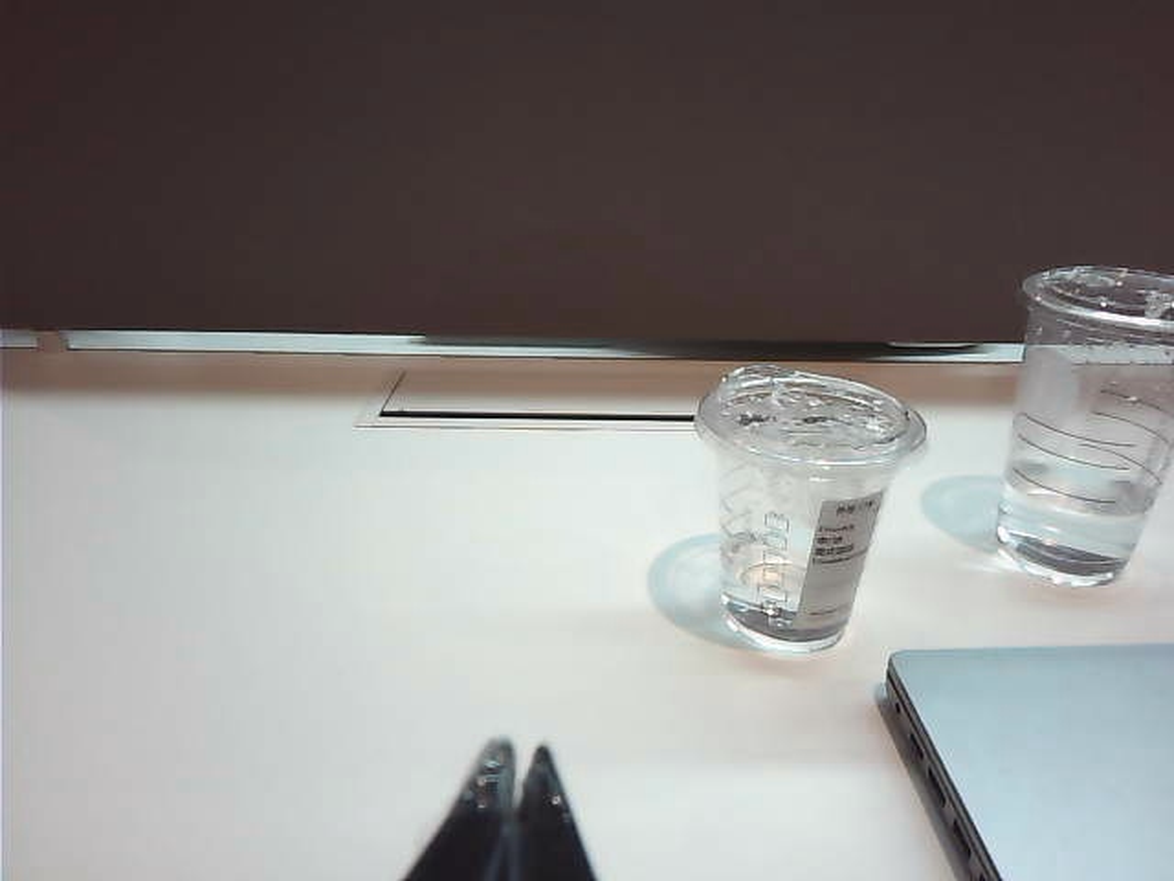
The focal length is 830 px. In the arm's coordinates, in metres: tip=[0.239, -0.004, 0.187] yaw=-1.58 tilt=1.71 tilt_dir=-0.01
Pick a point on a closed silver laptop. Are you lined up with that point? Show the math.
Closed silver laptop: at (1055, 744)
Spot straight below the gripper: below the image
Gap right in the image: about 0.171 m
Gap up in the image: about 0.170 m
Image right, in the arm's axes = (cos(yaw), sin(yaw)) = (cos(-1.58), sin(-1.58)) = (-0.009, -1.000)
Image up, in the arm's axes = (-sin(yaw), cos(yaw)) = (1.000, -0.009)
Move = gap right * image right + gap up * image up = 0.171 * (-0.009, -1.000) + 0.170 * (1.000, -0.009) = (0.168, -0.173) m
New position = tip + move = (0.239, -0.004) + (0.168, -0.173) = (0.407, -0.177) m
Distance to move = sqrt(0.168^2 + (-0.173)^2) = 0.241 m
Lined up (within 0.02 m)? 0.241 >= 0.02, so no
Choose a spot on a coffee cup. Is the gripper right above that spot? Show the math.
Coffee cup: at (809, 505)
Spot straight below the gripper: below the image
Gap right in the image: about 0.092 m
Gap up in the image: about 0.233 m
Image right, in the arm's axes = (cos(yaw), sin(yaw)) = (cos(-1.58), sin(-1.58)) = (-0.009, -1.000)
Image up, in the arm's axes = (-sin(yaw), cos(yaw)) = (1.000, -0.009)
Move = gap right * image right + gap up * image up = 0.092 * (-0.009, -1.000) + 0.233 * (1.000, -0.009) = (0.232, -0.094) m
New position = tip + move = (0.239, -0.004) + (0.232, -0.094) = (0.471, -0.098) m
Distance to move = sqrt(0.232^2 + (-0.094)^2) = 0.250 m
Lined up (within 0.02 m)? 0.250 >= 0.02, so no
